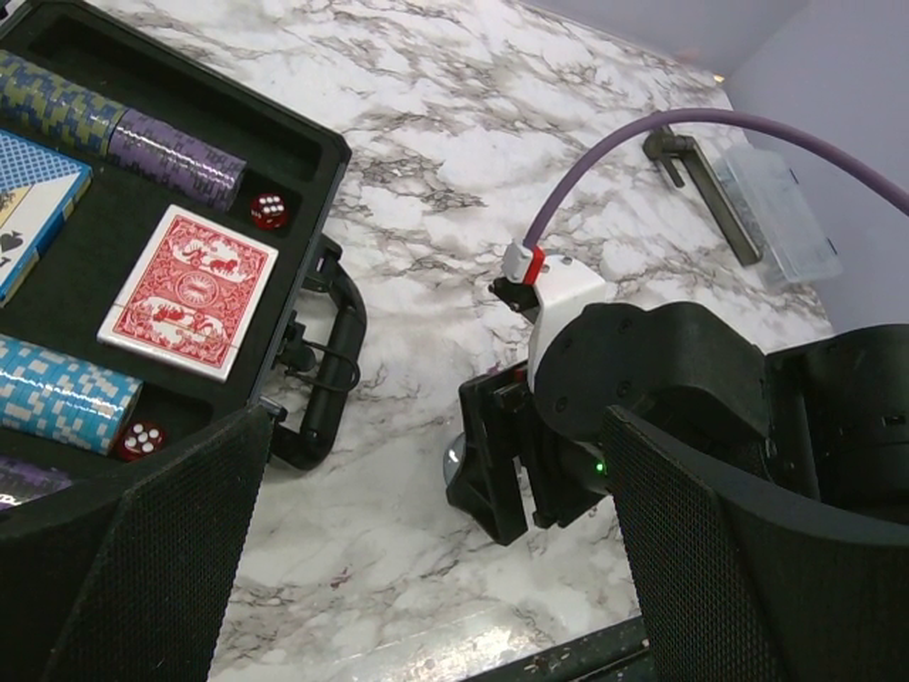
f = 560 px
1. What is the projected distance from the fingertips to the red die @ (x=144, y=439) along the approach direction? Answer in cm.
6.2 centimetres
2. how far forward must the claw go to be level with the blue card deck @ (x=43, y=183)
Answer in cm.
16.9 centimetres
3. Should the TCP slide left or right to align with the red die @ (x=144, y=439)?
left
4. Does the blue card deck @ (x=43, y=183) lie on the left-hand or right-hand side of the gripper?
left
